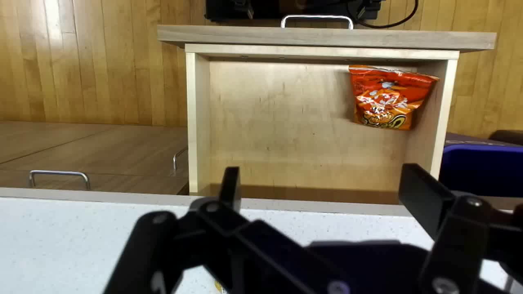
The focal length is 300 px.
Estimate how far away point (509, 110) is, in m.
1.156
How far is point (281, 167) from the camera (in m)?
0.534
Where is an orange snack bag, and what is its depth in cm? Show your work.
Location: (391, 91)
Edge pixels: (385, 128), (394, 70)
Span in pixels = sqrt((394 - 385)^2 + (128 - 70)^2) = 59 px
True span ≈ 9.0 cm
Depth = focal length * true span / span in pixels = 300 * 9.0 / 59 = 45.8 cm
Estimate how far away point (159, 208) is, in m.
0.396
